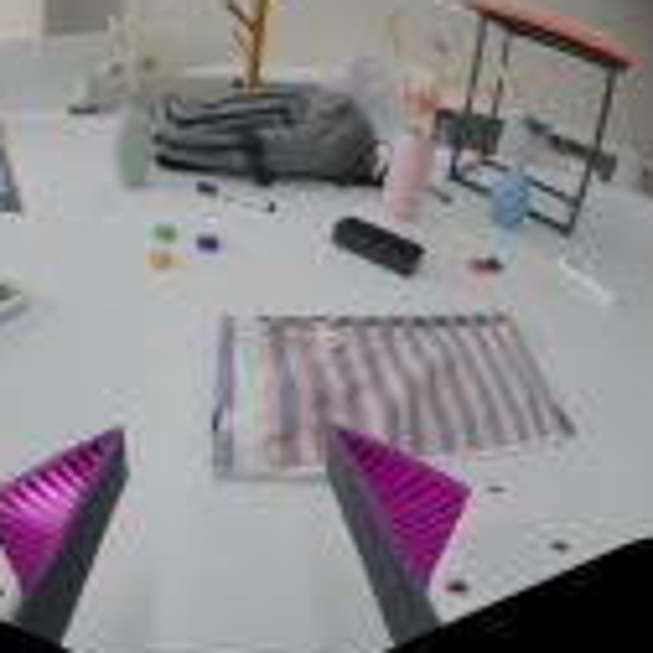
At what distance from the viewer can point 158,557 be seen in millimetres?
257

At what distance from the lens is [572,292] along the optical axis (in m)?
0.698

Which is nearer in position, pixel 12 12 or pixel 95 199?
pixel 95 199

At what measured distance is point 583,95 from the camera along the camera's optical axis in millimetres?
2724

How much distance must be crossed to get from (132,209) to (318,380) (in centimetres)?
42.9

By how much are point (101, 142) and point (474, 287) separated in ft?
2.751

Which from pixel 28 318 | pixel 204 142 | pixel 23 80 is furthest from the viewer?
pixel 23 80

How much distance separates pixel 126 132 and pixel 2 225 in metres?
0.252

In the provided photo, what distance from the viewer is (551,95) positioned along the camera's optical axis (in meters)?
2.700

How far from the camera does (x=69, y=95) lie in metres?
1.302

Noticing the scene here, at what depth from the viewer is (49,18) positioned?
1731mm

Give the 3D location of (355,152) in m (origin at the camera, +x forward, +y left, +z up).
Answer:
(0.827, -0.064, 0.327)

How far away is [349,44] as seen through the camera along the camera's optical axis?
2.420 meters

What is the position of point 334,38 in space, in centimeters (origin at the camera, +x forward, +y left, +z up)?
(238.4, -12.7, 173.0)

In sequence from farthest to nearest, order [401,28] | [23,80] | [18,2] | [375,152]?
[401,28] > [18,2] > [23,80] > [375,152]

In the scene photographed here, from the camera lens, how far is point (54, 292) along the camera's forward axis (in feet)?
1.433

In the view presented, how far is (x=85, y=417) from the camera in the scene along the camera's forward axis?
327mm

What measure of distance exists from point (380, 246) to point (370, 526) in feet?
1.753

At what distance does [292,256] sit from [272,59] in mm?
2362

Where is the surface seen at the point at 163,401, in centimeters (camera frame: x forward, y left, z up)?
(36.4, 13.5, -6.6)

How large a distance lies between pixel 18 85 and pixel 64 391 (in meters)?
1.525

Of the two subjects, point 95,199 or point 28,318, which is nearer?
point 28,318

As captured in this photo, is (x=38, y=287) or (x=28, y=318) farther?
(x=38, y=287)
